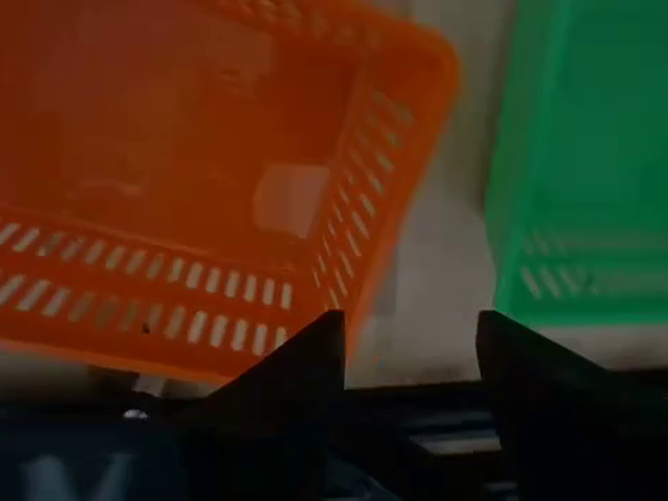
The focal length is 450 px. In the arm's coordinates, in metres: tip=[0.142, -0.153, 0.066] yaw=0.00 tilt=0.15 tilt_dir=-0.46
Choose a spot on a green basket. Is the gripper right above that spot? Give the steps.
Green basket: at (653, 189)
Where the gripper would land: (371, 212)
Error right in the picture: about 0.134 m
Error up in the picture: about 0.005 m
Picture right, in the arm's axes = (cos(yaw), sin(yaw)) = (cos(0.00), sin(0.00)) = (1.000, 0.000)
Picture up, in the arm's axes = (-sin(yaw), cos(yaw)) = (0.000, 1.000)
Move = error right * picture right + error up * picture up = 0.134 * (1.000, 0.000) + 0.005 * (0.000, 1.000) = (0.134, 0.005) m
New position = tip + move = (0.142, -0.153) + (0.134, 0.005) = (0.276, -0.148) m
Distance to move = sqrt(0.134^2 + 0.005^2) = 0.134 m
Lined up (within 0.02 m)? 0.134 >= 0.02, so no
